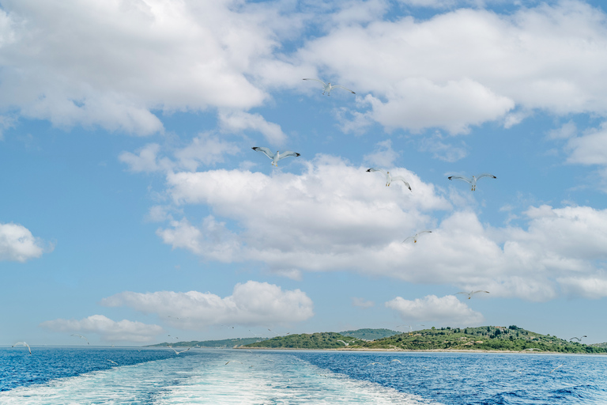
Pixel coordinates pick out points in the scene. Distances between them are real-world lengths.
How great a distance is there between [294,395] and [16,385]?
41.9 meters

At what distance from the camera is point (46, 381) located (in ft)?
224

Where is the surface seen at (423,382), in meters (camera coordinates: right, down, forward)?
(20.18, 30.31, 72.31)

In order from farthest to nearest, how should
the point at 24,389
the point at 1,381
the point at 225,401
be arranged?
1. the point at 1,381
2. the point at 24,389
3. the point at 225,401

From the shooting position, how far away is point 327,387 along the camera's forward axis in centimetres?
6053

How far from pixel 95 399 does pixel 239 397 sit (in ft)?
52.4

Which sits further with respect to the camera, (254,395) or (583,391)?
(583,391)

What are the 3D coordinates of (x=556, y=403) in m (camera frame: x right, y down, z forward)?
(30.70, 24.29, 52.00)

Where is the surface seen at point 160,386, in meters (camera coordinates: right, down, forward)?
(-19.84, 25.55, 59.66)

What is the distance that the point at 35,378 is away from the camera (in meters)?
74.4

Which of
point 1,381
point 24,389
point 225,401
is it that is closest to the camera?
point 225,401

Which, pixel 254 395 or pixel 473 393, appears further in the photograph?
pixel 473 393

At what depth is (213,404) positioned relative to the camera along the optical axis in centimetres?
4375

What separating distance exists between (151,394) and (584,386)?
2848 inches

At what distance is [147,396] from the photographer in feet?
161

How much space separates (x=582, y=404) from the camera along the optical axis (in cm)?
5275

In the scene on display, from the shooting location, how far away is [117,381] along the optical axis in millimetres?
67562

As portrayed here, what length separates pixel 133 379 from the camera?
2815 inches

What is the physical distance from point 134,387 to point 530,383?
6600cm

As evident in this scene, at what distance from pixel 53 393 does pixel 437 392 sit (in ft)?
162

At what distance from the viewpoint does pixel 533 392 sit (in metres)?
61.3

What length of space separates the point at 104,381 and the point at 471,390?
185 feet

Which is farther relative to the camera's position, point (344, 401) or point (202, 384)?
point (202, 384)
